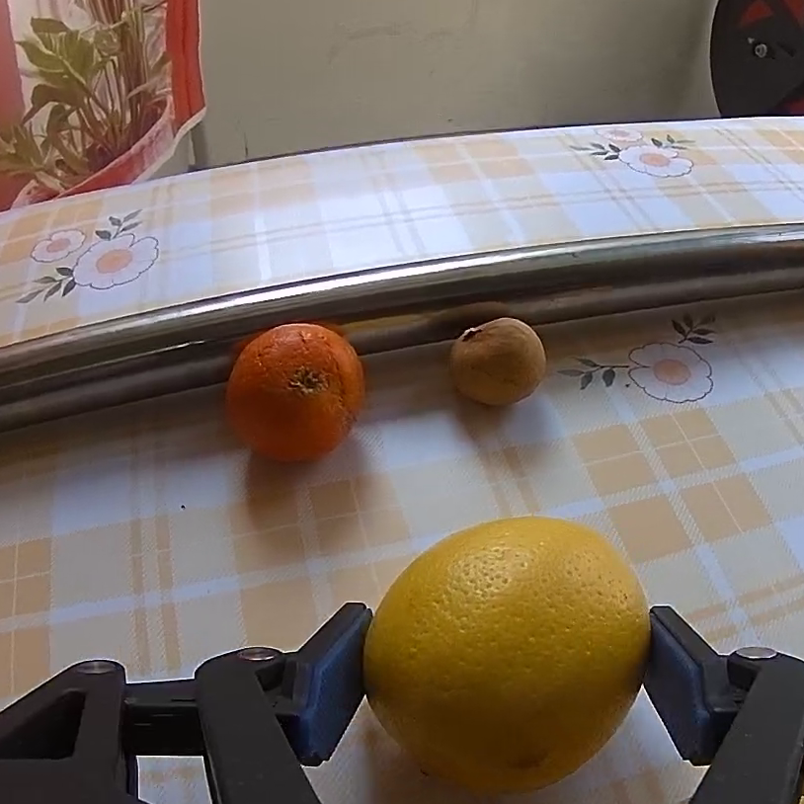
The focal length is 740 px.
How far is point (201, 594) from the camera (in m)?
0.182
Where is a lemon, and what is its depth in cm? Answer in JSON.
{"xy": [509, 643], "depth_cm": 11.9}
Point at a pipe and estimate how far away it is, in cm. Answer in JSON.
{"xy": [174, 350], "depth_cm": 21.1}
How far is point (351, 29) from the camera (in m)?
1.104
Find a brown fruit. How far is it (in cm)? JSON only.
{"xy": [498, 359], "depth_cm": 21.8}
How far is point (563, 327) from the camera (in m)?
0.261
